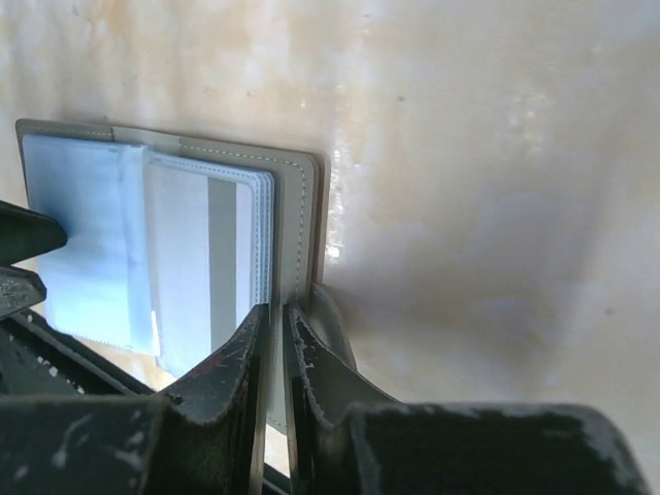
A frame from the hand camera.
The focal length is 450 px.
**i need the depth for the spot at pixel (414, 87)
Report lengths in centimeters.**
The spot at pixel (414, 87) sits about 11.6 centimeters away.

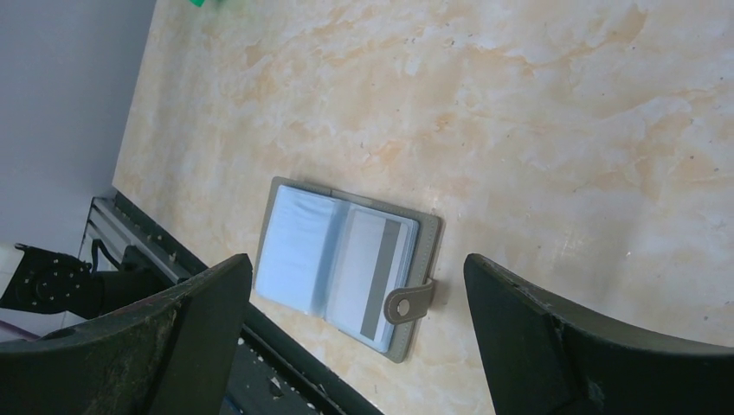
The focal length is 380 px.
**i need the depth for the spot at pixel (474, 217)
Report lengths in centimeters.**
The spot at pixel (474, 217) sits about 23.9 centimeters away.

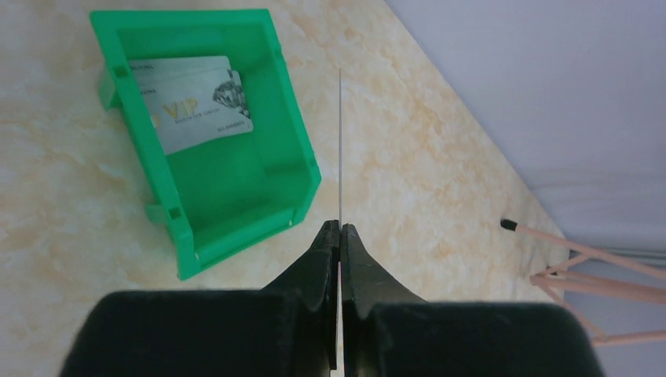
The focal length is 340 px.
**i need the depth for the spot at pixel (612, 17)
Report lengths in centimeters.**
The spot at pixel (612, 17) sits about 37.5 centimeters away.

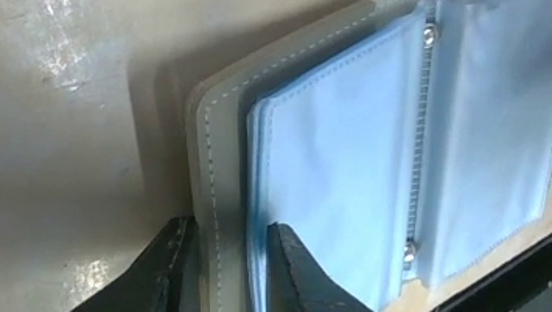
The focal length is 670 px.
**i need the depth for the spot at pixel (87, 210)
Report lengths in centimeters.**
The spot at pixel (87, 210) sits about 13.3 centimeters away.

